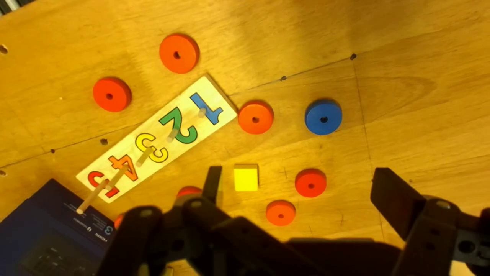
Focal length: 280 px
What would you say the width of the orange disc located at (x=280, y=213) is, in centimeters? 3.8 centimeters or so.
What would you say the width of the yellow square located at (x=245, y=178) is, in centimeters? 2.9 centimeters or so.
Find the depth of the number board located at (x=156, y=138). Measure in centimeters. Roughly 31.3 centimeters from the viewpoint.
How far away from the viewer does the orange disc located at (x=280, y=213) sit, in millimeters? 357 millimeters from the camera.
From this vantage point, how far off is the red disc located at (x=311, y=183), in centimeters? Approximately 33.1 centimeters.
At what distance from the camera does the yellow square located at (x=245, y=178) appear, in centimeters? Approximately 33.3 centimeters.
